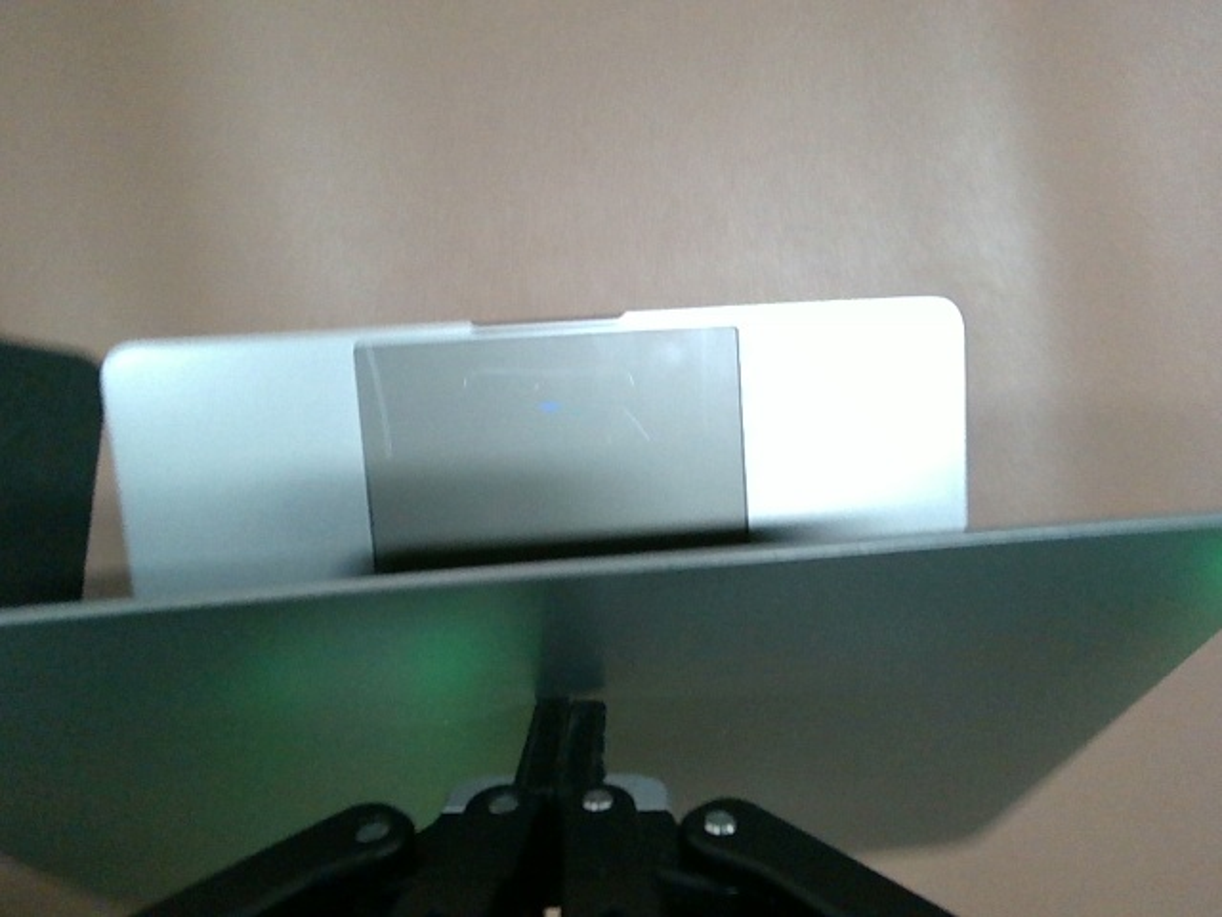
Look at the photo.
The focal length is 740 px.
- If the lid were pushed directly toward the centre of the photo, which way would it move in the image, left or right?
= left
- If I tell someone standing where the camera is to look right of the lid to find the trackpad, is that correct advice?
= no
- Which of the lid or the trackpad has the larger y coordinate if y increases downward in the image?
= the lid
